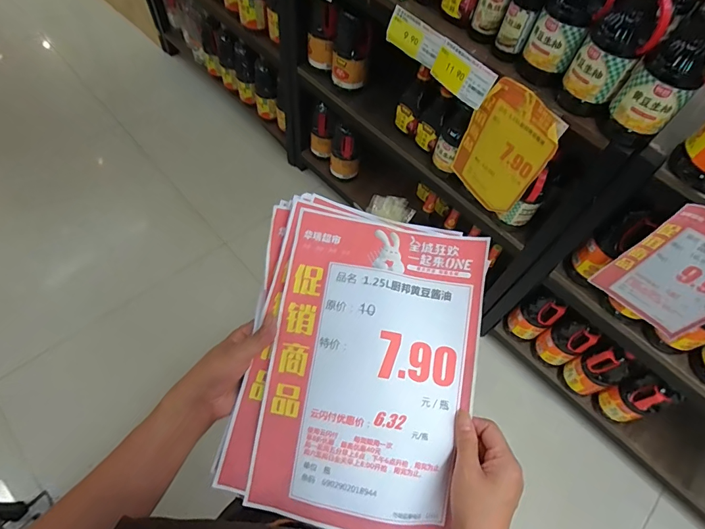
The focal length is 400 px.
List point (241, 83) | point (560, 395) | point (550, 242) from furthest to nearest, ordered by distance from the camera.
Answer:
point (241, 83), point (560, 395), point (550, 242)

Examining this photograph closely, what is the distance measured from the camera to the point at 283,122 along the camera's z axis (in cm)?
167.2

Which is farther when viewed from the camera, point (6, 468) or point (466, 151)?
point (6, 468)

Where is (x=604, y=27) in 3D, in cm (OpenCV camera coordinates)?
(42.9, -40.2, 66.6)

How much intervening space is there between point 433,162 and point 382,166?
427 millimetres

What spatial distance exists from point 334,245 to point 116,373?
1416 millimetres

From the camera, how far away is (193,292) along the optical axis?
5.116ft

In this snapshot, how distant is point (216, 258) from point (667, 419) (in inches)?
62.82

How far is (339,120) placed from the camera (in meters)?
1.407

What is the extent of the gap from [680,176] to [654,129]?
9.4 centimetres

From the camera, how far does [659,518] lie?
1451mm

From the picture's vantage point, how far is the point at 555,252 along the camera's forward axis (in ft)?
3.258

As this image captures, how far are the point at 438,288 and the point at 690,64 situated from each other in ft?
1.898

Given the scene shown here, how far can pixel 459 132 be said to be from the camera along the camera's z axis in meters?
1.003

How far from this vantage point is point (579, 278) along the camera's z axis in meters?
0.993

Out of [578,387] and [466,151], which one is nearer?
[466,151]

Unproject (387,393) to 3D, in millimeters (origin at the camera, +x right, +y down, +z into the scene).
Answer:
(35, 124, 385)

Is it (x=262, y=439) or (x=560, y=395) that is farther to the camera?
(x=560, y=395)

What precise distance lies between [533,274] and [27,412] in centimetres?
161.0

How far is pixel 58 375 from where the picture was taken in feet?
4.461

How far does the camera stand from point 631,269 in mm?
829

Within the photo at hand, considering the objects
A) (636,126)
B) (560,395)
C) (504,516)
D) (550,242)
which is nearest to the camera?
(504,516)

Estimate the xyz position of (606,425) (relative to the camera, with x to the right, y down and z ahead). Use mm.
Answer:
(770, 487, 1186)
